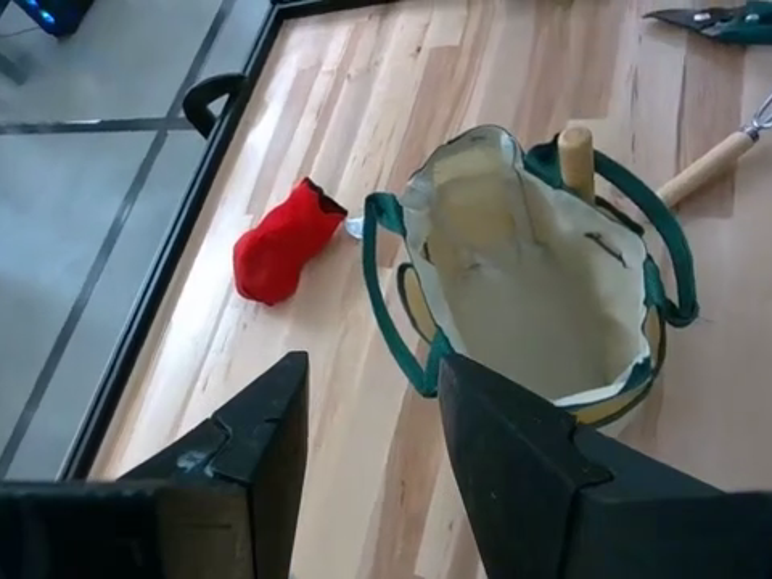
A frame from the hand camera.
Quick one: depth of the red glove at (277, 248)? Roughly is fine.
Roughly 20 inches from the viewpoint.
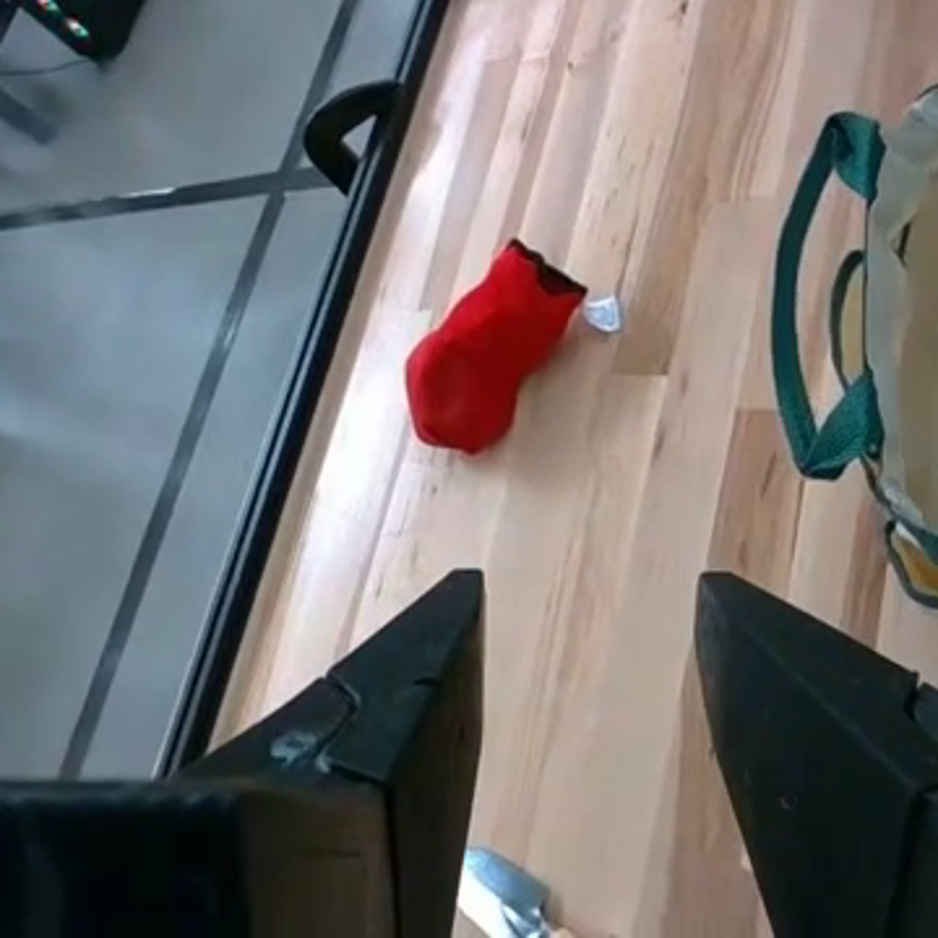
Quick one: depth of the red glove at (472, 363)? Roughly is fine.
Roughly 20 inches from the viewpoint.
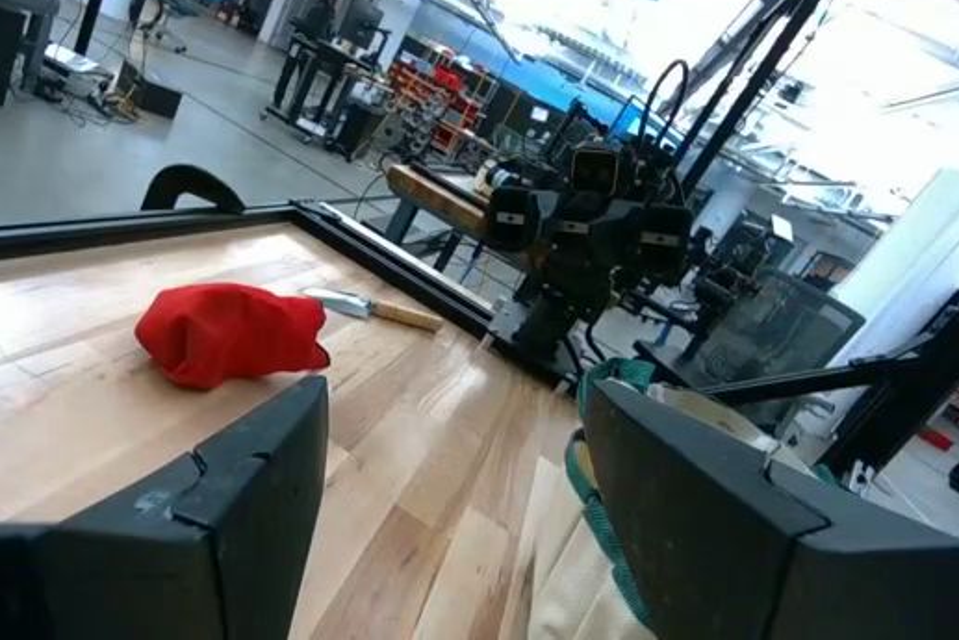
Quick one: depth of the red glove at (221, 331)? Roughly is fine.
Roughly 15 inches from the viewpoint.
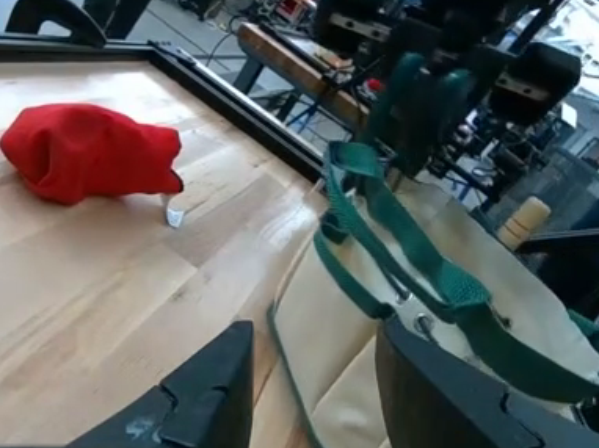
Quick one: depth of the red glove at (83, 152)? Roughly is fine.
Roughly 14 inches from the viewpoint.
